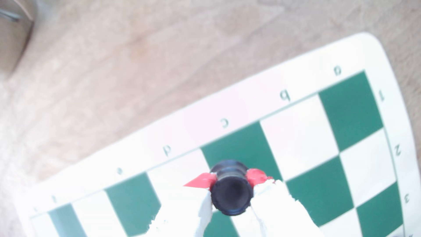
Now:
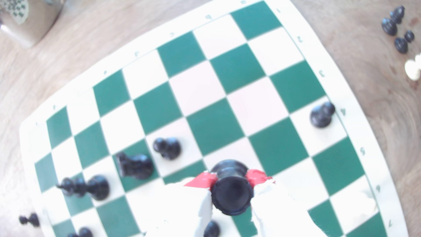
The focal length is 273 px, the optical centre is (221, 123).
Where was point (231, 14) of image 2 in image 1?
[323, 93]
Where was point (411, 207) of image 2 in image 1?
out of view
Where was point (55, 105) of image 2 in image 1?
[54, 195]
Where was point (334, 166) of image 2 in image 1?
out of view
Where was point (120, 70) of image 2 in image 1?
[143, 172]
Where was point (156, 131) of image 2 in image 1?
out of view
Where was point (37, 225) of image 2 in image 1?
out of view
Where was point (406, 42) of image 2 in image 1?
out of view
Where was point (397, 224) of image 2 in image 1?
out of view
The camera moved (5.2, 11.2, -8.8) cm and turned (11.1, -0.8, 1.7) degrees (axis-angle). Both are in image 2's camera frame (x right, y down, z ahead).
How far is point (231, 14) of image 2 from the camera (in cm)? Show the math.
In image 1: (323, 93)
Lens distortion: too large to triangulate
Depth ≈ 23.6 cm
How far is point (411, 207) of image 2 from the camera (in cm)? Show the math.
In image 1: out of view, so can't triangulate
Depth ≈ 17.2 cm
